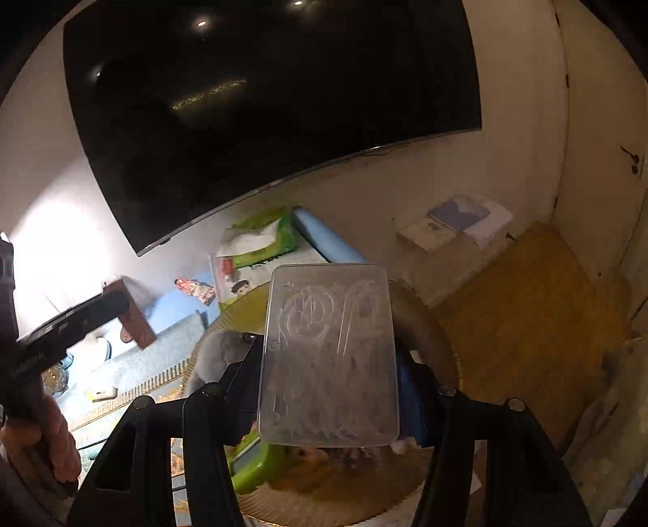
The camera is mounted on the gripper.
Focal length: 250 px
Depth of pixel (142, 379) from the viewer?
34.9 centimetres
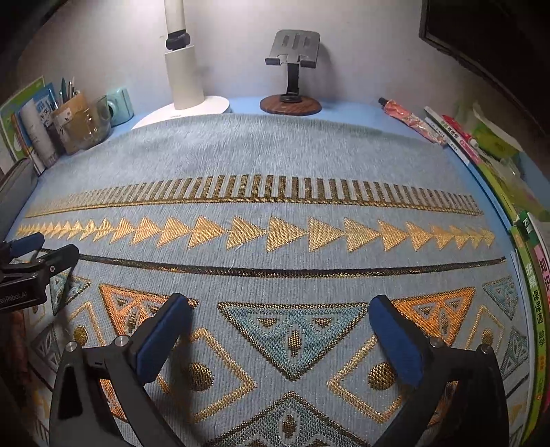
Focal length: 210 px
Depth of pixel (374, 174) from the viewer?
18.0 centimetres
